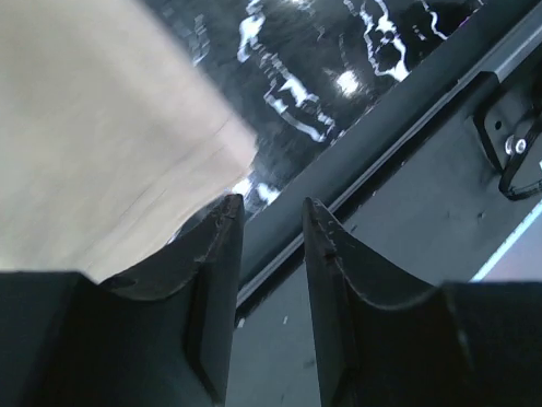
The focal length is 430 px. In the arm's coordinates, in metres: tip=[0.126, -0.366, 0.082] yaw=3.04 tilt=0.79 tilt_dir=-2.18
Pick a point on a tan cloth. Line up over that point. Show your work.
Tan cloth: at (81, 138)
Where the gripper would land: (212, 169)
Gap right in the image ≈ -0.058 m
Gap up in the image ≈ 0.019 m
Image right, in the arm's axes = (cos(yaw), sin(yaw)) = (cos(3.04), sin(3.04)) = (-0.995, 0.101)
Image up, in the arm's axes = (-sin(yaw), cos(yaw)) = (-0.101, -0.995)
Move = gap right * image right + gap up * image up = -0.058 * (-0.995, 0.101) + 0.019 * (-0.101, -0.995) = (0.056, -0.025) m
Target = tip + move = (0.126, -0.366) + (0.056, -0.025) = (0.182, -0.391) m
Length of the move = sqrt(0.056^2 + (-0.025)^2) = 0.061 m
Lined up before the move (within 0.02 m)? 0.061 >= 0.02, so no
